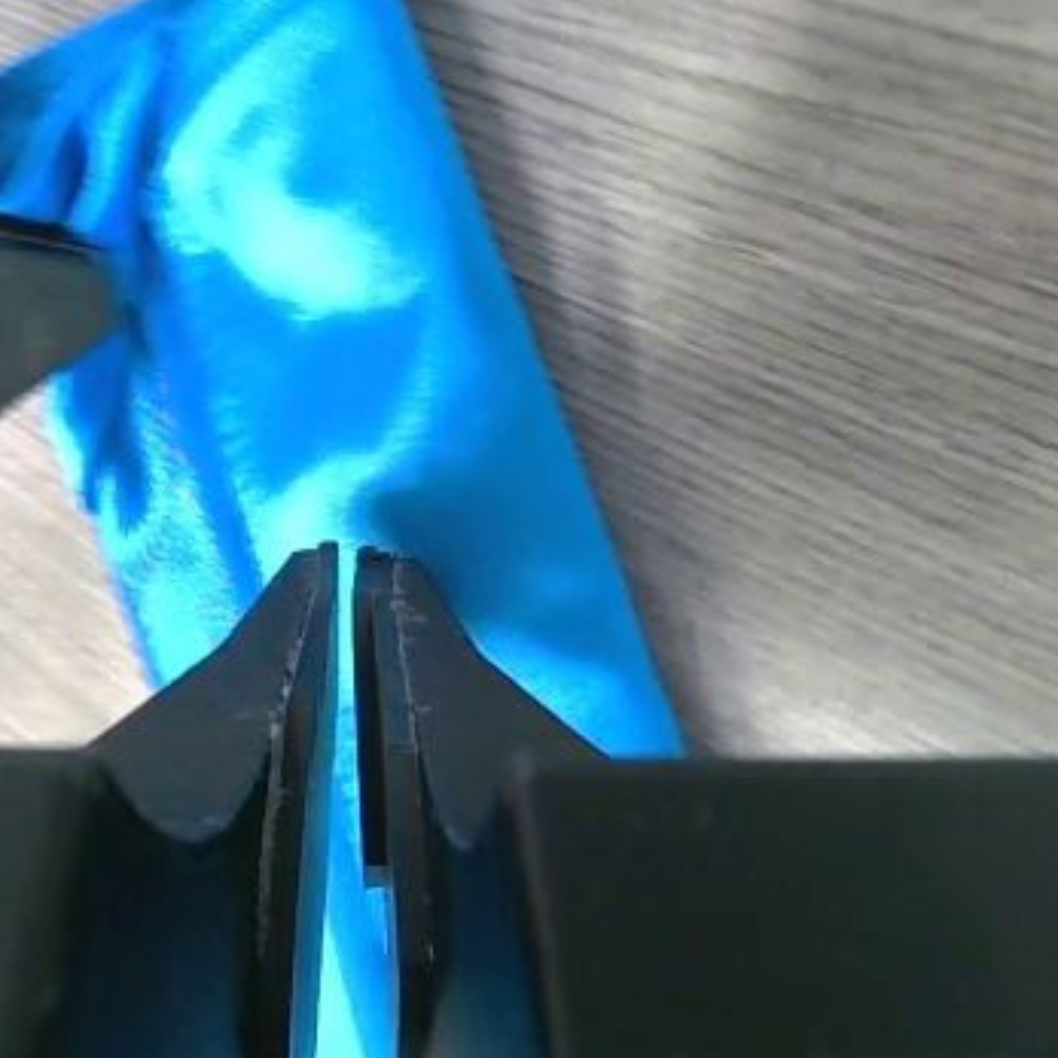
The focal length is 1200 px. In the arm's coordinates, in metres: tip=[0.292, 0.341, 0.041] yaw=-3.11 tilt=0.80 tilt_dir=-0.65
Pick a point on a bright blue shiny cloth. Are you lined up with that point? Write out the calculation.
Bright blue shiny cloth: pixel (321, 373)
Spot straight below the gripper: (369, 571)
Offset right in the picture: about -0.014 m
Offset up in the picture: about 0.020 m
Picture right, in the arm's axes = (cos(yaw), sin(yaw)) = (cos(-3.11), sin(-3.11)) = (-1.000, -0.032)
Picture up, in the arm's axes = (-sin(yaw), cos(yaw)) = (0.032, -1.000)
Move = offset right * picture right + offset up * picture up = -0.014 * (-1.000, -0.032) + 0.020 * (0.032, -1.000) = (0.015, -0.020) m
Goal = tip + move = (0.292, 0.341) + (0.015, -0.020) = (0.307, 0.321) m
Length of the move = sqrt(0.015^2 + (-0.020)^2) = 0.025 m
Lined up (within 0.02 m)? 0.025 >= 0.02, so no
